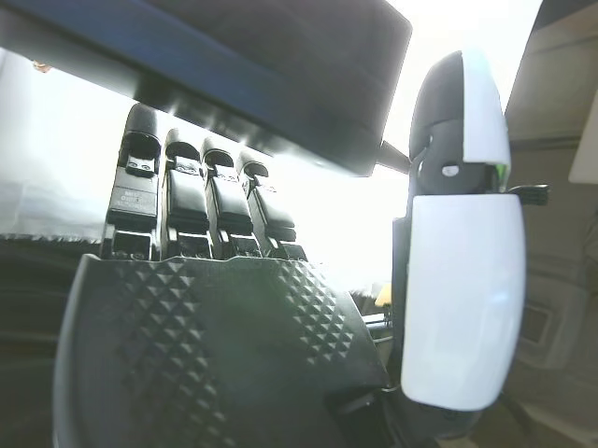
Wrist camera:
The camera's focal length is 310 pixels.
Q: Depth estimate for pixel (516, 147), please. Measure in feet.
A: 5.3 feet.
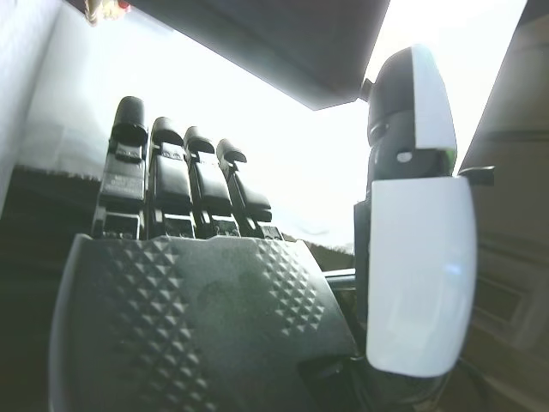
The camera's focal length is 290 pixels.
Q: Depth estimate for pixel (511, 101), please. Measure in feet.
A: 5.0 feet.
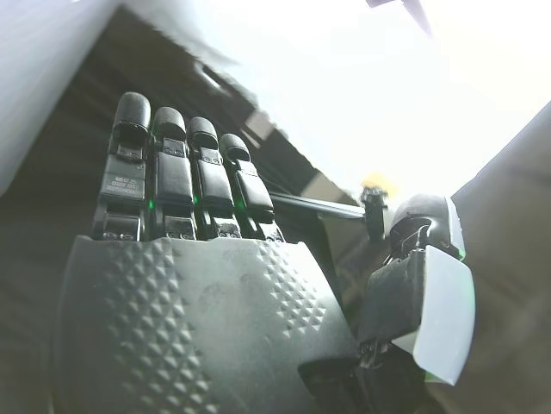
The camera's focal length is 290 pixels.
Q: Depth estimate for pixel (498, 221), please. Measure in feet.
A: 5.5 feet.
